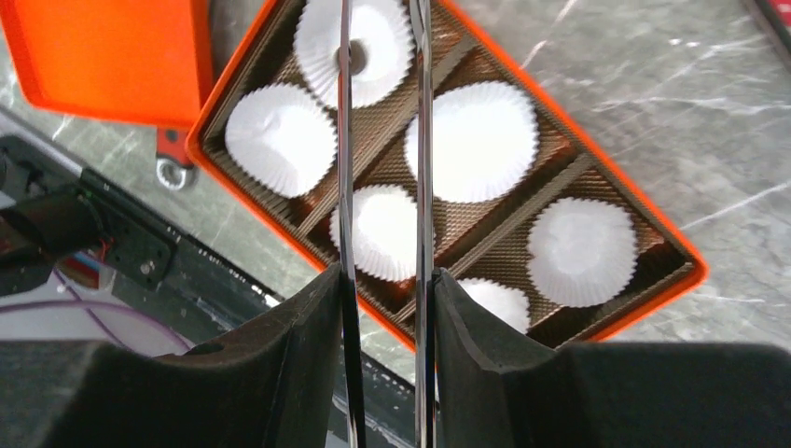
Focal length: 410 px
> If you sort the orange lid and the white pleated paper cup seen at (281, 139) by x ascending, which is at index 0, the orange lid or the white pleated paper cup?
The orange lid
> If a tool sweeps the white pleated paper cup rightward in the camera image, does the white pleated paper cup get closer to the orange lid?
No
> If you faced the camera, which of your ears, right or left, would be nearer to the orange box seen at (562, 324)?
Left
